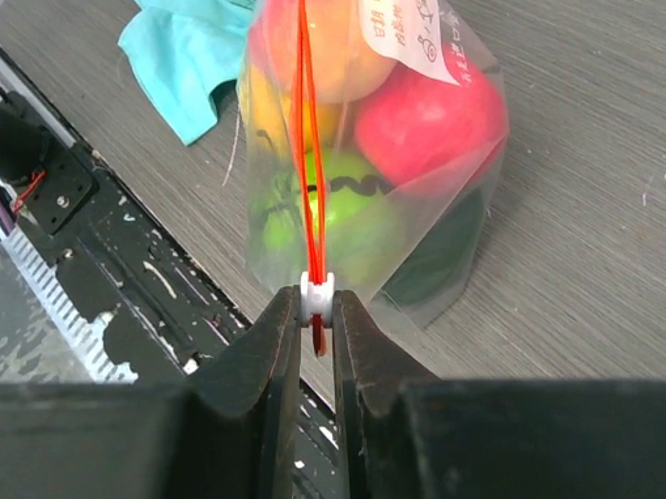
the surface at <639, 447> depth from viewpoint: 3.2 cm
straight-line distance the surface at <261, 39> to the surface at <149, 200>: 28.4 cm
nearer of the surface at <261, 39> and the surface at <56, 37>: the surface at <261, 39>
nearer of the surface at <350, 65> and the surface at <276, 310>: the surface at <276, 310>
